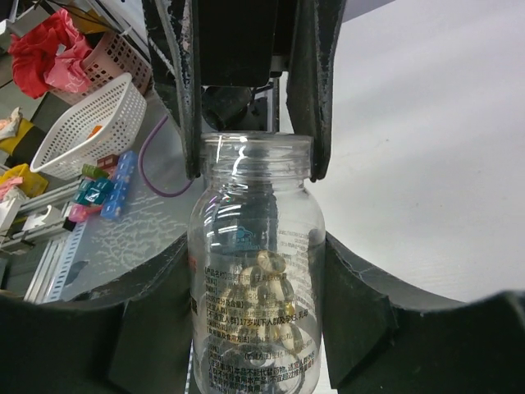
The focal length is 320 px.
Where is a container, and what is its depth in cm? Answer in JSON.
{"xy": [256, 230], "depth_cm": 10.0}
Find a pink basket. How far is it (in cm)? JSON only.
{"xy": [113, 57], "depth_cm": 83.0}
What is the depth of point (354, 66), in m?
0.582
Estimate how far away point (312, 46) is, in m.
0.117
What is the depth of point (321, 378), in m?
0.350
